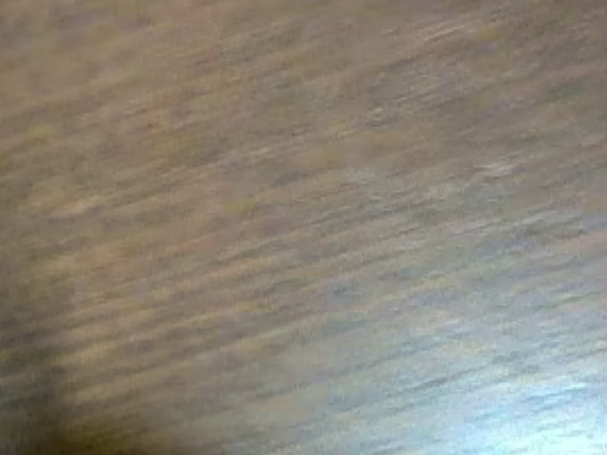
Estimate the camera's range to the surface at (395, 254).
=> 4.8 in
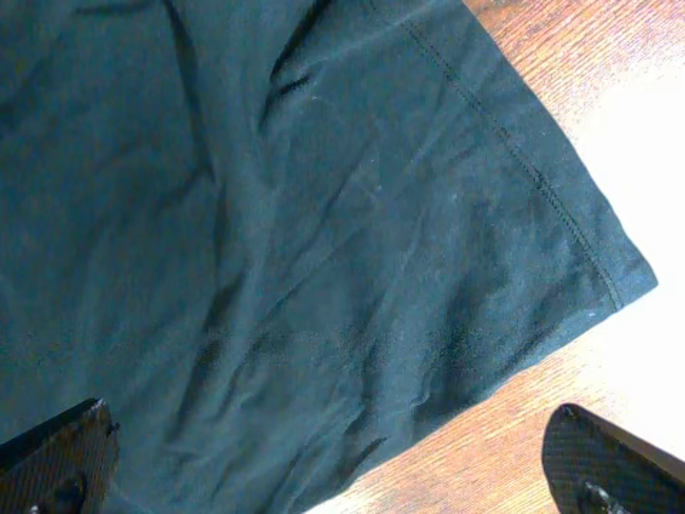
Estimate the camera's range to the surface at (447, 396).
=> 10.2 in
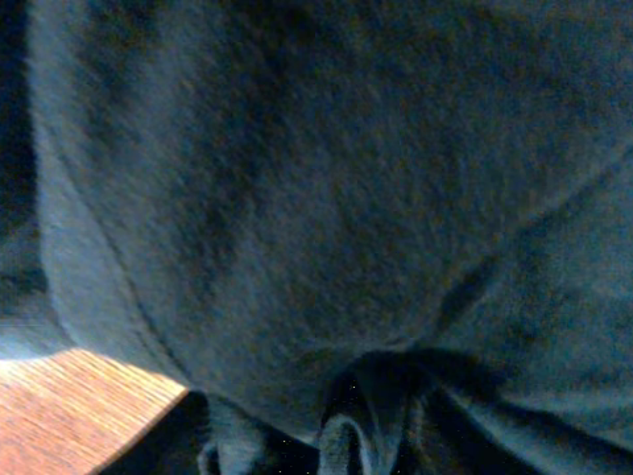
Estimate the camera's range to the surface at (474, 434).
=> 2.5 in
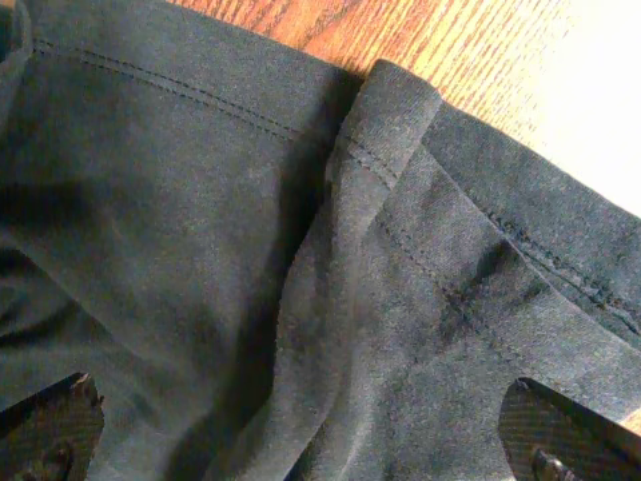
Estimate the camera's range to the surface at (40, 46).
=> 5.4 in
